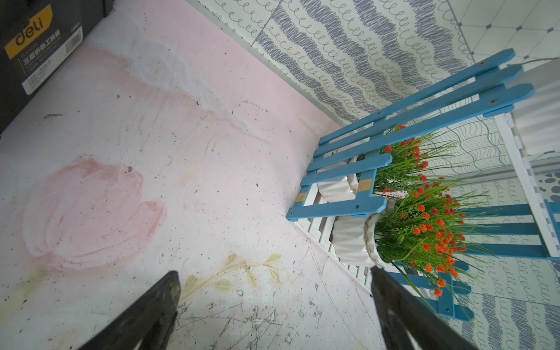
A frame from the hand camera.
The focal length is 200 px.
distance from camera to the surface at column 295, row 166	392 millimetres
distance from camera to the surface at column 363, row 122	369 millimetres
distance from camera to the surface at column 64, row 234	187 millimetres
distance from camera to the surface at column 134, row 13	271 millimetres
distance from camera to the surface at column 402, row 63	392 millimetres
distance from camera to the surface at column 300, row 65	436 millimetres
